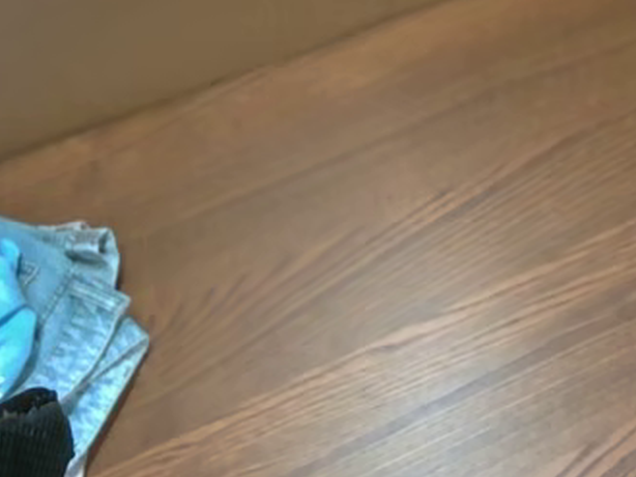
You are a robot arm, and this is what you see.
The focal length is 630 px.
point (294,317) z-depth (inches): 24.4
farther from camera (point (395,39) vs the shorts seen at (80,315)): point (395,39)
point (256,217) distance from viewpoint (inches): 26.6
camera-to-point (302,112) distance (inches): 29.0
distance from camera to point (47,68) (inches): 26.1
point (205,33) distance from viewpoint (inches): 27.6
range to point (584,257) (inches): 24.3
